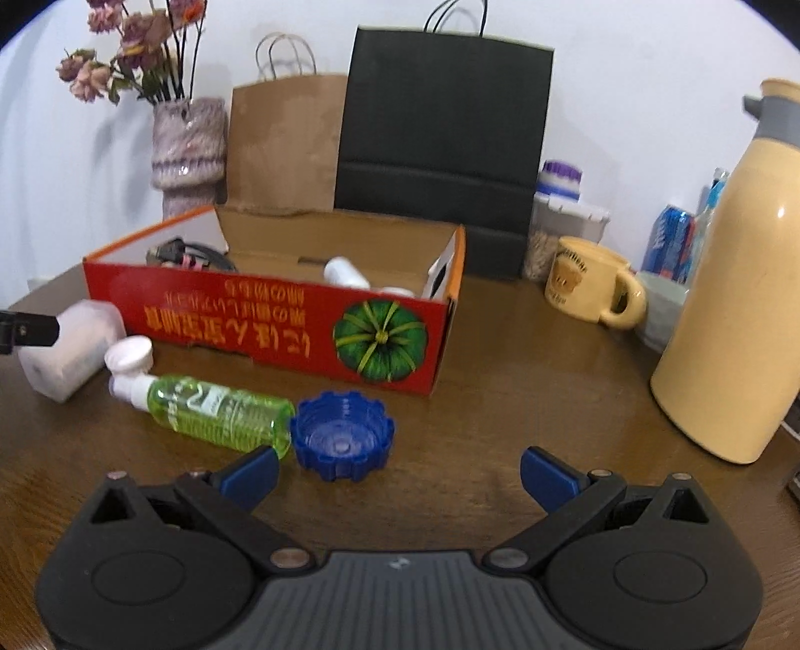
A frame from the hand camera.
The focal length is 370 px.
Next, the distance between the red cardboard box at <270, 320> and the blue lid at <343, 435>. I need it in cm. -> 10.0 centimetres.
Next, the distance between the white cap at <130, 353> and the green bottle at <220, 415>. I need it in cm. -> 12.8 centimetres.
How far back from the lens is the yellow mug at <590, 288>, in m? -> 0.385 metres.
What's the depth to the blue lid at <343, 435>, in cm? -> 19.0 centimetres.
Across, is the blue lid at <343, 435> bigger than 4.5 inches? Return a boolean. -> False
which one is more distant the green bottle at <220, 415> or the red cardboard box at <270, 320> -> The red cardboard box.
